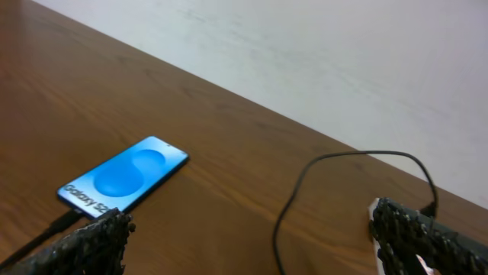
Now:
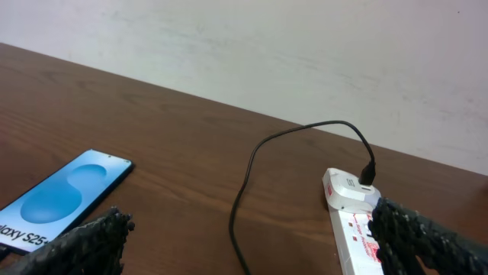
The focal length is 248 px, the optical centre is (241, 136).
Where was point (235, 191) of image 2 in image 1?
[281, 202]
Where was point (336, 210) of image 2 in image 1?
hidden
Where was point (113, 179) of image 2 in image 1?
[171, 167]
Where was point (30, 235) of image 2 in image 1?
[100, 205]
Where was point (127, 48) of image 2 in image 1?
[194, 46]
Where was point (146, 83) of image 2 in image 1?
[205, 81]
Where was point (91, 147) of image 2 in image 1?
[152, 134]
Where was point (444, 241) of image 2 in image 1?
on the gripper
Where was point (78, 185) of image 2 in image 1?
[141, 167]
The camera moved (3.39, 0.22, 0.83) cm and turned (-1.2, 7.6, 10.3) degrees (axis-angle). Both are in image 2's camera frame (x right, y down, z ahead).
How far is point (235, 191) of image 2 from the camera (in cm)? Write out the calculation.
Same point in image 1: (281, 202)
Lens distortion: small
Without the rotation = (281, 202) rotated by (1.2, -7.6, -10.3) degrees = (258, 190)
Parallax in x = 258 - 235 = 23 px
Pixels from centre = 258 - 241 = 17 px
Depth = (focal length * move right - pixels from centre * move ahead) / parallax = (248 * 3.39 - 17 * 0.83) / 23 = (840.72 - 14.11) / 23 = 826.61 / 23 = 35.9 cm
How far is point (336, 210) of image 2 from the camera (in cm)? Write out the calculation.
Same point in image 1: hidden, so can't triangulate
Depth by eye: about 34.2 cm
